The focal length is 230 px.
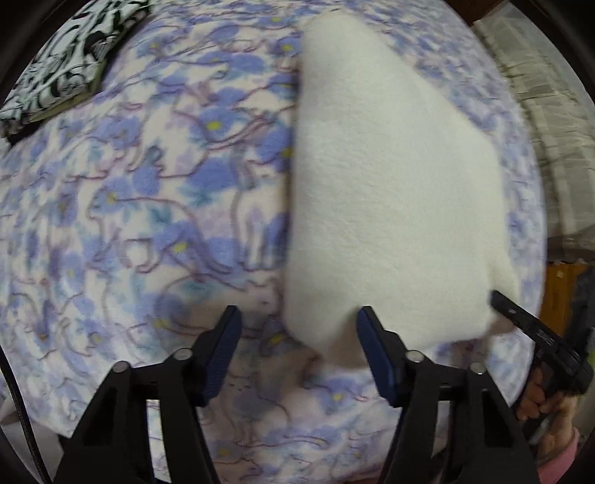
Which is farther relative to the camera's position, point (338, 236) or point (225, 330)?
point (338, 236)

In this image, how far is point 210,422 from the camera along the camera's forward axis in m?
0.164

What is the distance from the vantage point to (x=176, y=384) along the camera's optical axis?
56mm

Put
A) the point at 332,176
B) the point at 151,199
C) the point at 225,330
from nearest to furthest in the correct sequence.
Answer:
1. the point at 225,330
2. the point at 332,176
3. the point at 151,199

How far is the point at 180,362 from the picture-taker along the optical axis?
0.067 meters

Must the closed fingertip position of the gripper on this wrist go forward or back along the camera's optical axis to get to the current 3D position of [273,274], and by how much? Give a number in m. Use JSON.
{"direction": "forward", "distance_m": 0.064}

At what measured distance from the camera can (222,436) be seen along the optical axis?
0.538ft

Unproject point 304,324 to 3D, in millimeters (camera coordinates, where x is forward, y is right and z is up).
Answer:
(145, 5, -47)

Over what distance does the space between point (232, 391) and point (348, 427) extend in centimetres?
13.1

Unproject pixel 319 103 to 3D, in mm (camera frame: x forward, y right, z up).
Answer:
(143, 17, 109)

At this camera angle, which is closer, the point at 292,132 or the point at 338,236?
the point at 338,236

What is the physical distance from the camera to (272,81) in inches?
7.68

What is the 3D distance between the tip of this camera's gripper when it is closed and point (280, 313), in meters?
0.065

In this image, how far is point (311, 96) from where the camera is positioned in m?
0.146

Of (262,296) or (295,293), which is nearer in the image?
(295,293)

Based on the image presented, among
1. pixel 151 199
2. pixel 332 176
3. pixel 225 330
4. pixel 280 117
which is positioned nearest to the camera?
pixel 225 330

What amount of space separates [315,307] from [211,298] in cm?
9.1

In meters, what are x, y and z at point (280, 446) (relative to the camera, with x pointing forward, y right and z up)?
(0.172, -0.017, -0.199)

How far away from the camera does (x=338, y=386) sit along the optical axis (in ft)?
0.620

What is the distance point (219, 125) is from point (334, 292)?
0.176 m

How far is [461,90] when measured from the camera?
10.54 inches

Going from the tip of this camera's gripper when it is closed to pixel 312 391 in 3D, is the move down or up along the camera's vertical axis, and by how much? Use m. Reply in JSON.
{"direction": "down", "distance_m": 0.094}

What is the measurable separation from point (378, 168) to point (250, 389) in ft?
0.662

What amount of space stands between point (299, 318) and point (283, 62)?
267 millimetres

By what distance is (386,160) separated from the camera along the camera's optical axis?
0.453 feet

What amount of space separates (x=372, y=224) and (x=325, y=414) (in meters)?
0.185

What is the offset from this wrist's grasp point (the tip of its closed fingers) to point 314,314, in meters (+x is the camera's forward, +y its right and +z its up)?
(0.011, 0.012, -0.004)
